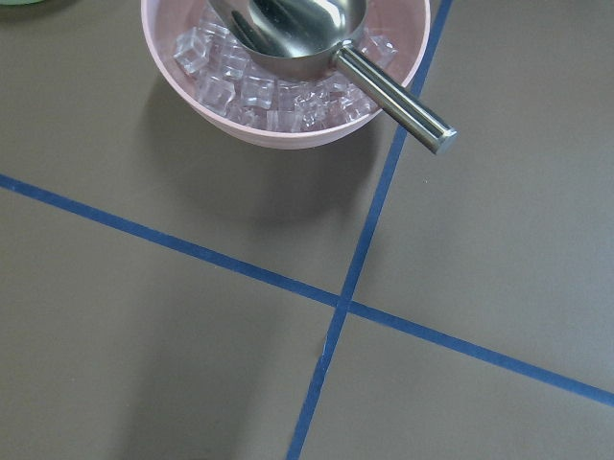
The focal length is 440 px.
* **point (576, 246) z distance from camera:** 38.4 cm
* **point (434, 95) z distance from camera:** 40.2 cm
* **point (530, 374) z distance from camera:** 36.1 cm
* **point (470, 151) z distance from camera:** 39.4 cm
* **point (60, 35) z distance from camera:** 39.0 cm
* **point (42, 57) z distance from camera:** 38.5 cm
